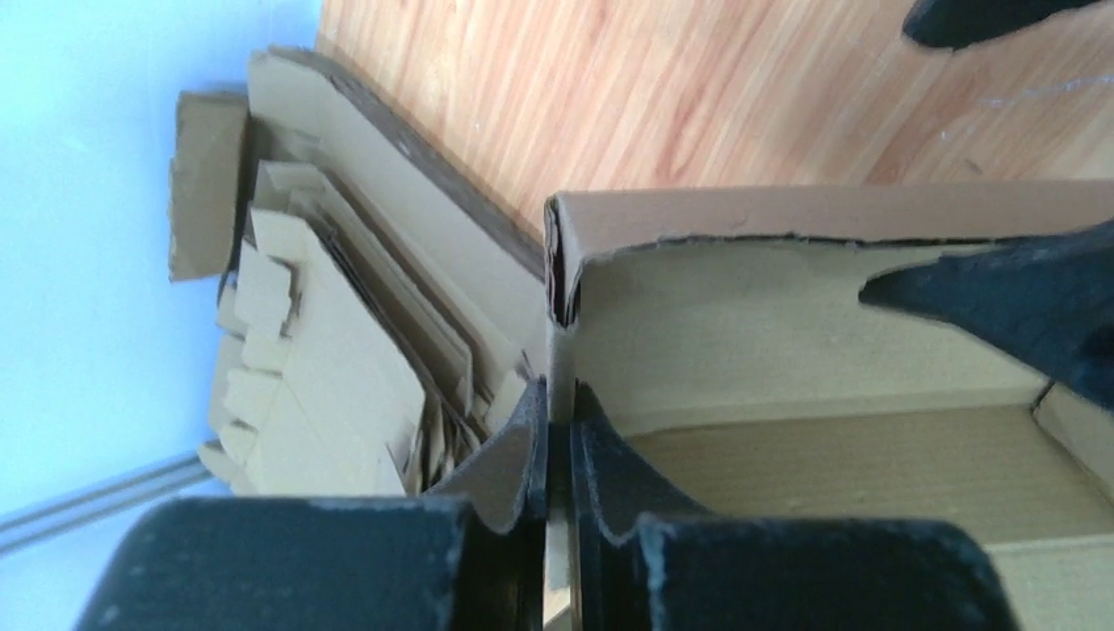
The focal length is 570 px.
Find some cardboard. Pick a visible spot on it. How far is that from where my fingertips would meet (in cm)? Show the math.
Where the fingertips would meet: pixel (561, 387), depth ≈ 14.9 cm
Cardboard: pixel (206, 161), depth ≈ 45.2 cm
Forward = object depth − fingertip depth = 45.2 − 14.9 = 30.3 cm
Right of the fingertips ≈ -28.8 cm
Down from the fingertips ≈ -14.6 cm
Straight-line distance = √(forward² + right² + down²) = √(30.3² + (-28.8)² + (-14.6)²) = 44.3 cm
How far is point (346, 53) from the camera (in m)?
0.450
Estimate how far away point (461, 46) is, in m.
0.377
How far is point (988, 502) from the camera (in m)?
0.178
